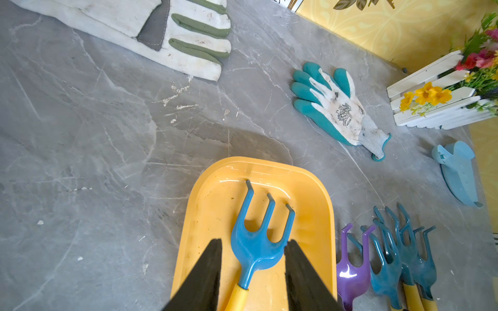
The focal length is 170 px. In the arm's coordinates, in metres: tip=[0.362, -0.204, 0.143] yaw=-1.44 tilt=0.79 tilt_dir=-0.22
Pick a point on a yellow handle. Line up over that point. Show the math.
Yellow handle: at (237, 299)
Where the gripper would land: (214, 221)
Offset right in the picture ≈ 0.026 m
Offset up in the picture ≈ -0.075 m
Picture right, in the arm's axes = (cos(yaw), sin(yaw)) = (cos(-1.44), sin(-1.44)) = (0.130, -0.991)
Picture up, in the arm's axes = (-sin(yaw), cos(yaw)) = (0.991, 0.130)
Move = offset right * picture right + offset up * picture up = 0.026 * (0.130, -0.991) + (-0.075) * (0.991, 0.130) = (-0.071, -0.036) m
Goal = tip + move = (0.362, -0.204) + (-0.071, -0.036) = (0.291, -0.240) m
Distance to move = sqrt((-0.071)^2 + (-0.036)^2) = 0.080 m
Lined up to begin with (within 0.02 m)? 0.080 >= 0.02, so no
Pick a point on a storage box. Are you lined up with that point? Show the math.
Storage box: at (210, 204)
Where the gripper would land: (214, 221)
Offset right in the picture ≈ -0.007 m
Offset up in the picture ≈ 0.020 m
Picture right, in the arm's axes = (cos(yaw), sin(yaw)) = (cos(-1.44), sin(-1.44)) = (0.130, -0.991)
Picture up, in the arm's axes = (-sin(yaw), cos(yaw)) = (0.991, 0.130)
Move = offset right * picture right + offset up * picture up = -0.007 * (0.130, -0.991) + 0.020 * (0.991, 0.130) = (0.019, 0.010) m
Goal = tip + move = (0.362, -0.204) + (0.019, 0.010) = (0.381, -0.194) m
Distance to move = sqrt(0.019^2 + 0.010^2) = 0.021 m
Lined up (within 0.02 m)? 0.021 >= 0.02, so no
